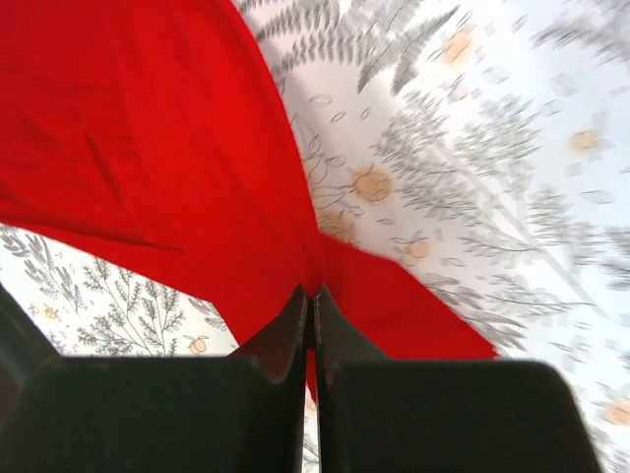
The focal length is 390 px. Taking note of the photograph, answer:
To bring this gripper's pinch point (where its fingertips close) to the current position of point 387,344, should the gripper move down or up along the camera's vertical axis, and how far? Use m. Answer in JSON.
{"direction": "down", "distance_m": 0.043}

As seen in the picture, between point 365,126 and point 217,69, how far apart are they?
3.48 inches

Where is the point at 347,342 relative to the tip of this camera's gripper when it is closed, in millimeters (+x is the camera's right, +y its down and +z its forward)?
(9, 4, -62)

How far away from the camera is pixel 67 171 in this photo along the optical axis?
25.6 centimetres

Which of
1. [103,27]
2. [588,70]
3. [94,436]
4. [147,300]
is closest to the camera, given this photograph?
[94,436]

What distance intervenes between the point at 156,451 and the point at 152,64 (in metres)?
0.24

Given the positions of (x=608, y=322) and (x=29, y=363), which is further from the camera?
(x=29, y=363)

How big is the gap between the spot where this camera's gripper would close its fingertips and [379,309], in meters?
0.09

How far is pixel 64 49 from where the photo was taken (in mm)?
237

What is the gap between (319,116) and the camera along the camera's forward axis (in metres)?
0.22

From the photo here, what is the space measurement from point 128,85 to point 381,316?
8.12 inches

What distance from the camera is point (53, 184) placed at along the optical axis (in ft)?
0.86

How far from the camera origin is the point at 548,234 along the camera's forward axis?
0.20 m

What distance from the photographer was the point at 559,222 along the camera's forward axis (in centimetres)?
20.0

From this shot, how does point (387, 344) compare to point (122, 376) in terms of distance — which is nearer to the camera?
point (122, 376)

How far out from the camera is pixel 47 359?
0.32 m

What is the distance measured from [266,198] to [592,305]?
0.19 m

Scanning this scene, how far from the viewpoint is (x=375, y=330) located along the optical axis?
23.1 cm

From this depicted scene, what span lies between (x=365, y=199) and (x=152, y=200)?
5.37 inches

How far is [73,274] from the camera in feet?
0.95

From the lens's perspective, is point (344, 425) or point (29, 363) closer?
point (344, 425)

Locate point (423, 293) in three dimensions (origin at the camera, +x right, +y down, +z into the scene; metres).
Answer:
(0.063, 0.030, 0.226)

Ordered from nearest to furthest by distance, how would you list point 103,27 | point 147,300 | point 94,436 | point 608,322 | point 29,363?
1. point 94,436
2. point 608,322
3. point 103,27
4. point 147,300
5. point 29,363

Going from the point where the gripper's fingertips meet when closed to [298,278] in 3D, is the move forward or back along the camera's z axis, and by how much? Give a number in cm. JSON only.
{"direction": "forward", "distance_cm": 8.6}

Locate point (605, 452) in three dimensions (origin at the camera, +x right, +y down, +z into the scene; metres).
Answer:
(0.168, 0.122, 0.222)

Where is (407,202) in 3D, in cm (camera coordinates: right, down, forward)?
(5.1, -2.1, 21.7)

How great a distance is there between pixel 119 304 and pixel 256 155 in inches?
6.30
